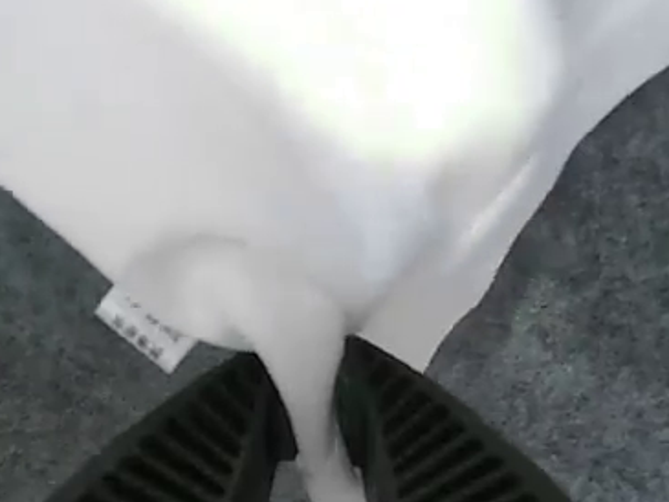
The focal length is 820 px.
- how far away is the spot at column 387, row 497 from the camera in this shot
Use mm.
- 97 mm
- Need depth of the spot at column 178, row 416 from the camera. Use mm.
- 109 mm
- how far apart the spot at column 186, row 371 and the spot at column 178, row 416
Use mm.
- 78 mm
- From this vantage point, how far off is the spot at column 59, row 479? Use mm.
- 197 mm
